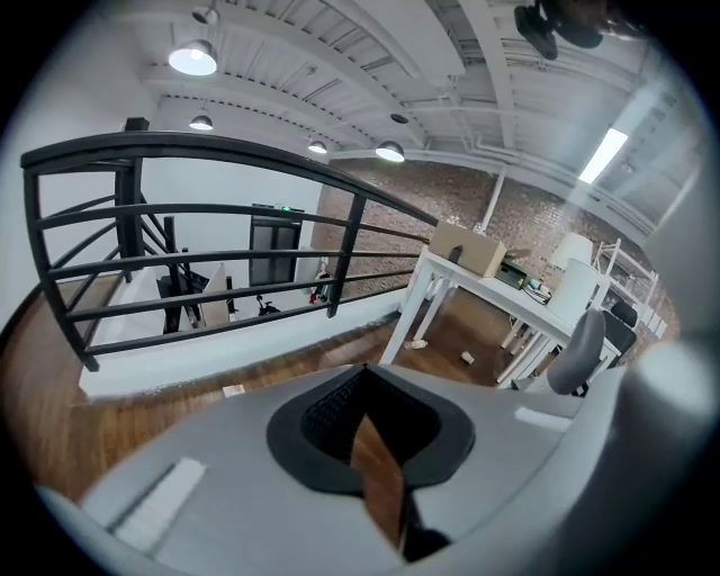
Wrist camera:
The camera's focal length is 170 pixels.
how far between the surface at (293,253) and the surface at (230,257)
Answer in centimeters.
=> 27.2 centimeters.
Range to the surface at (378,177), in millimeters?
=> 4266 millimeters.
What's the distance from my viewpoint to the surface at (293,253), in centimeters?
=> 74.6 centimeters.
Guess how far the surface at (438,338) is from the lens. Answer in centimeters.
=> 147.3 centimeters.
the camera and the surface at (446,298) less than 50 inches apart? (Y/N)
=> N.
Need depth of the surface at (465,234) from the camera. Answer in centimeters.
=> 54.7 centimeters.
